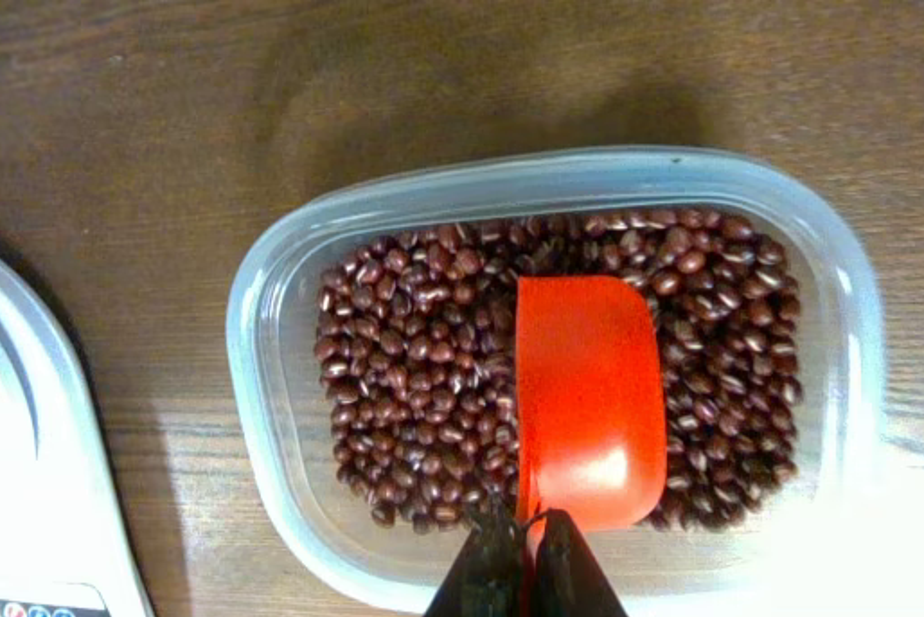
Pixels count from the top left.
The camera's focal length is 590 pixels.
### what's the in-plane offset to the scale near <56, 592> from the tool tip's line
21.9 centimeters left, then 15.0 centimeters down

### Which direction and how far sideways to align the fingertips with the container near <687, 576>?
4.0 centimeters right

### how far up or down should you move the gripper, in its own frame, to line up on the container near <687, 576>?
5.4 centimeters down

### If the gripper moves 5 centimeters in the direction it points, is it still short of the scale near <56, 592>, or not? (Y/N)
Y

